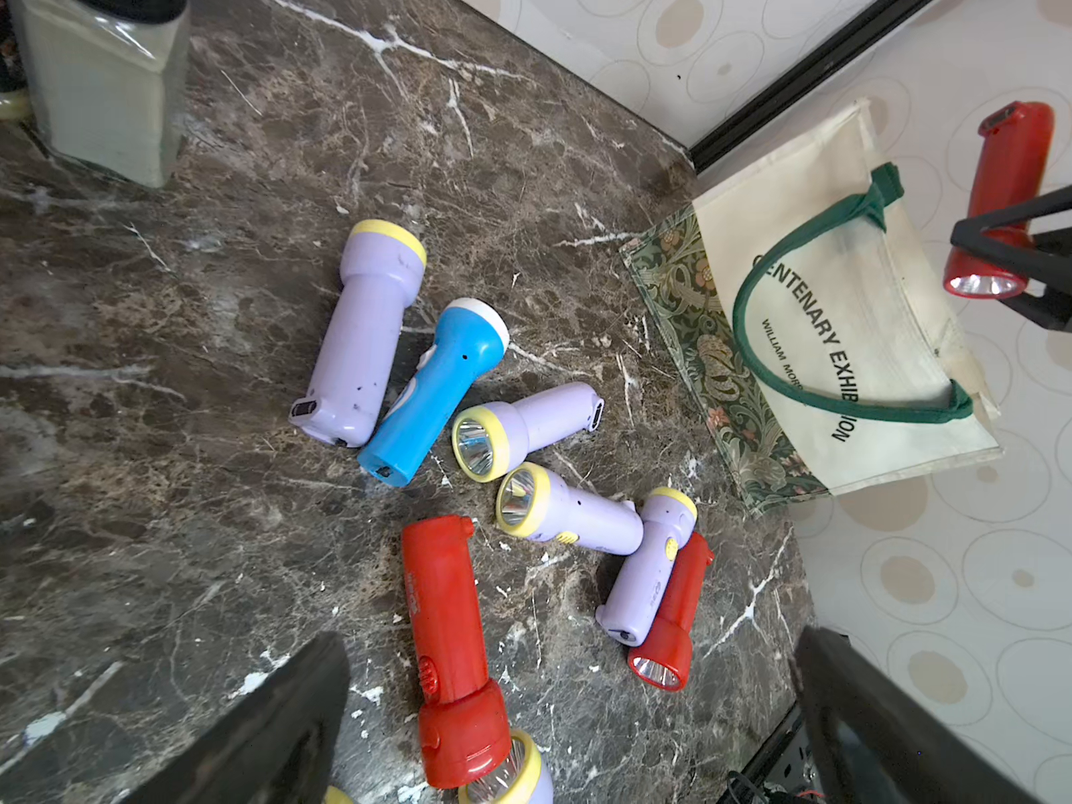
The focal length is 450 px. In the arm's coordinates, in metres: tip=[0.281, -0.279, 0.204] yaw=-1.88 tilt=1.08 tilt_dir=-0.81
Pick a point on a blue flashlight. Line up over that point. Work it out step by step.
Blue flashlight: at (471, 336)
Spot straight below the gripper: (313, 631)
Error right in the picture ≈ 0.045 m
Error up in the picture ≈ 0.155 m
Picture right, in the arm's axes = (cos(yaw), sin(yaw)) = (cos(-1.88), sin(-1.88)) = (-0.304, -0.953)
Picture up, in the arm's axes = (-sin(yaw), cos(yaw)) = (0.953, -0.304)
Move = error right × picture right + error up × picture up = 0.045 × (-0.304, -0.953) + 0.155 × (0.953, -0.304) = (0.134, -0.090) m
New position = tip + move = (0.281, -0.279) + (0.134, -0.090) = (0.415, -0.369) m
Distance to move = √(0.134² + (-0.090)²) = 0.161 m
Lined up to begin with (within 0.02 m)? 0.161 ≥ 0.02, so no
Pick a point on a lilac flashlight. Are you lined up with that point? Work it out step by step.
Lilac flashlight: at (382, 266)
Spot straight below the gripper: (313, 631)
Error right in the picture ≈ -0.013 m (measured in the arm's xy plane; from this camera angle, the point appears right of the landing spot)
Error up in the picture ≈ 0.176 m
Picture right, in the arm's axes = (cos(yaw), sin(yaw)) = (cos(-1.88), sin(-1.88)) = (-0.304, -0.953)
Picture up, in the arm's axes = (-sin(yaw), cos(yaw)) = (0.953, -0.304)
Move = error right × picture right + error up × picture up = -0.013 × (-0.304, -0.953) + 0.176 × (0.953, -0.304) = (0.172, -0.041) m
New position = tip + move = (0.281, -0.279) + (0.172, -0.041) = (0.453, -0.320) m
Distance to move = √(0.172² + (-0.041)²) = 0.177 m
Lined up (within 0.02 m)? 0.177 ≥ 0.02, so no
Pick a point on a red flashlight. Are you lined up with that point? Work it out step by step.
Red flashlight: at (663, 657)
Spot straight below the gripper: (313, 631)
Error right in the picture ≈ 0.227 m
Error up in the picture ≈ -0.021 m
Picture right, in the arm's axes = (cos(yaw), sin(yaw)) = (cos(-1.88), sin(-1.88)) = (-0.304, -0.953)
Picture up, in the arm's axes = (-sin(yaw), cos(yaw)) = (0.953, -0.304)
Move = error right × picture right + error up × picture up = 0.227 × (-0.304, -0.953) + (-0.021) × (0.953, -0.304) = (-0.089, -0.210) m
New position = tip + move = (0.281, -0.279) + (-0.089, -0.210) = (0.192, -0.489) m
Distance to move = √((-0.089)² + (-0.210)²) = 0.228 m
Lined up (within 0.02 m)? 0.228 ≥ 0.02, so no
